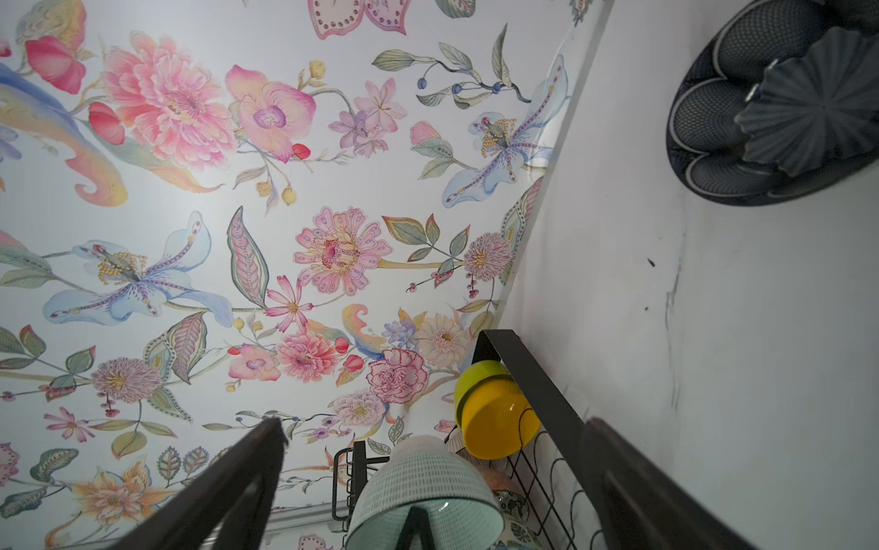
Input: how far forward along the gripper's axis is the orange-yellow bowl at 496,404 relative to the finger tips
No need to be exact. Use a full sentence.
Output: The forward distance from the fingertips along the approach axis to the orange-yellow bowl at 496,404 is 212 millimetres.
Input: The distance from the gripper fingertips to the lime green bowl at 483,371 is what? No need to be exact. Reply in plain English.
Output: Distance from the fingertips to the lime green bowl at 483,371: 358 millimetres.
Input: I need to line up with the orange-yellow bowl at 496,404. How far sideways? No need to be exact. Use a full sentence.
Output: Seen from the wrist camera, the orange-yellow bowl at 496,404 is offset from the fingertips by 90 millimetres right.
